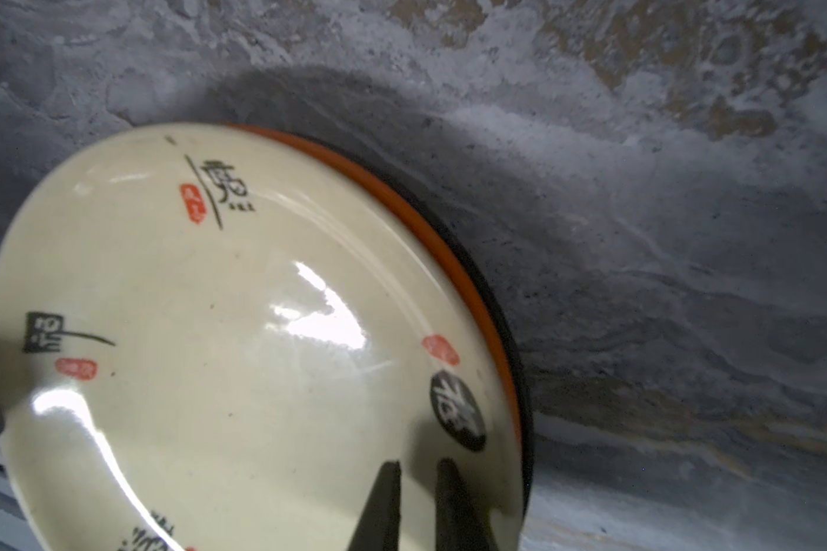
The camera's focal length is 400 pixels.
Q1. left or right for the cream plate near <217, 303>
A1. Left.

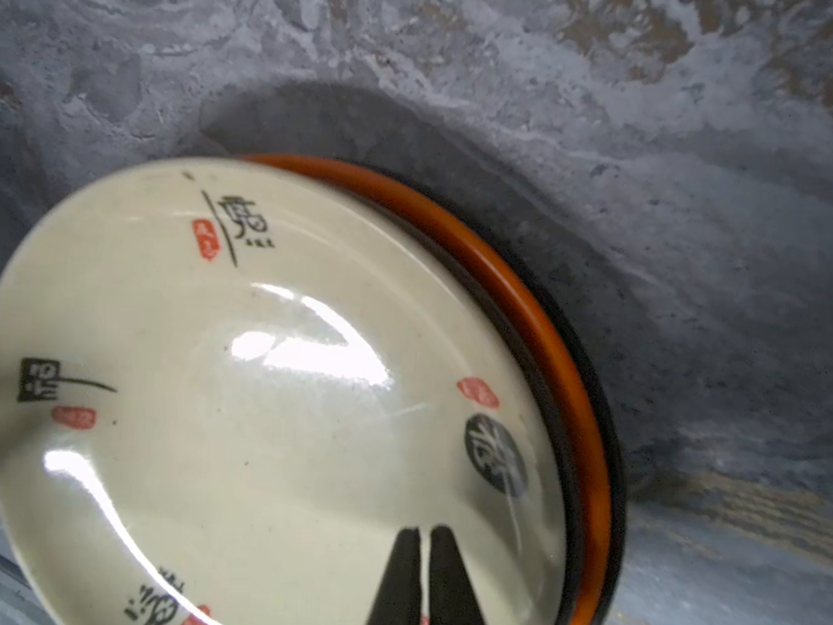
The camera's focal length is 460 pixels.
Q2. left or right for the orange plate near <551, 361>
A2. Right.

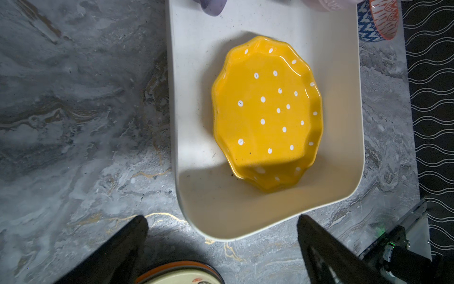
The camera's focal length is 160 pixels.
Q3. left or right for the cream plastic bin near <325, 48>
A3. Right.

